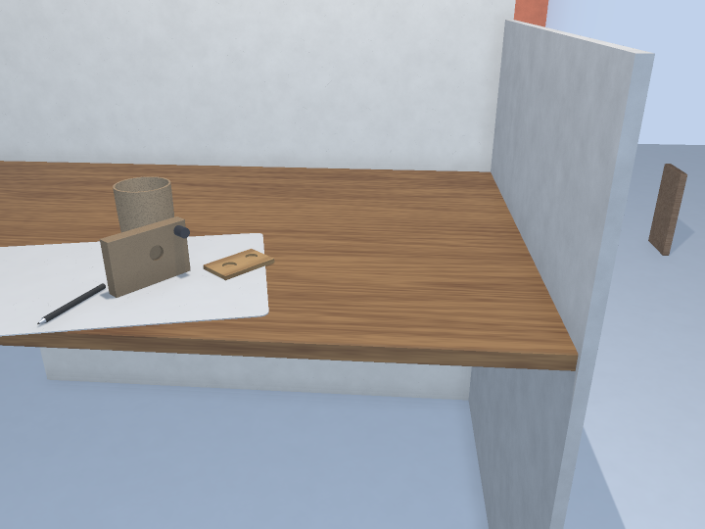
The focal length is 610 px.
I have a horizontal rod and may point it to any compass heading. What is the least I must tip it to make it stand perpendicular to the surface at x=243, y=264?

88°

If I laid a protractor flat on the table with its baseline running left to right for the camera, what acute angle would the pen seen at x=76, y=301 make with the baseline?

69°

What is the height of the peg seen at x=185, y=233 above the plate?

0.020 m

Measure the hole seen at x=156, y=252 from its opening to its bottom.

0.007 m

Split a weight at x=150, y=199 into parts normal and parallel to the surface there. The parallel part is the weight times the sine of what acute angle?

90°

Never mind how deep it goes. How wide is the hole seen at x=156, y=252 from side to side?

0.025 m

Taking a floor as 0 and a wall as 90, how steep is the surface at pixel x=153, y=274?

90°

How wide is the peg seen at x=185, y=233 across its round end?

0.018 m

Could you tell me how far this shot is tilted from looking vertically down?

66°

